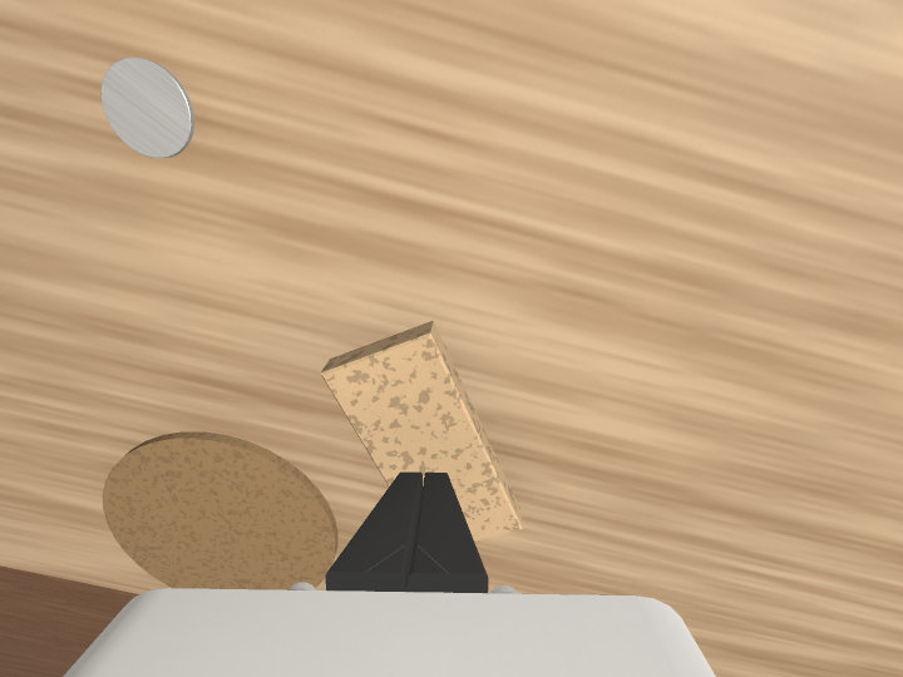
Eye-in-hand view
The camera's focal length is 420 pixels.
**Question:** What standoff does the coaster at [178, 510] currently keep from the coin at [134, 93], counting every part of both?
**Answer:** Roughly 4 inches

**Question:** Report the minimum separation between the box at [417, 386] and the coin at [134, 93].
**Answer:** Roughly 3 inches

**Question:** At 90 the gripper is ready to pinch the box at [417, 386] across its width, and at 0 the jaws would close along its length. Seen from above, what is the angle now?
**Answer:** Roughly 67°

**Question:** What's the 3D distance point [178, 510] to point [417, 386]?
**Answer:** Roughly 5 inches

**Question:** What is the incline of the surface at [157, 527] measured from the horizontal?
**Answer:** Roughly 0°

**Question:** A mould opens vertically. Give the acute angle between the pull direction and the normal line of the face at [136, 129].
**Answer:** Roughly 0°

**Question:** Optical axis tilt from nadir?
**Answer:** Roughly 24°

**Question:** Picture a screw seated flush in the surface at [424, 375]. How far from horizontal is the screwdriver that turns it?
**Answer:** Roughly 90°

